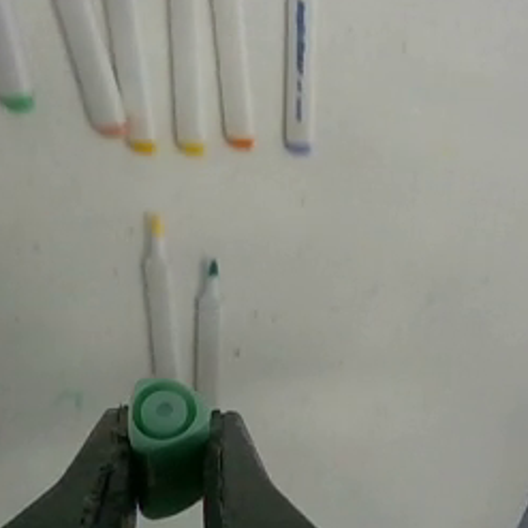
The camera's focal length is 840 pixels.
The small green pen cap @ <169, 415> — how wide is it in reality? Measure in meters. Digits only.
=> 0.011
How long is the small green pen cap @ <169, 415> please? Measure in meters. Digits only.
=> 0.021
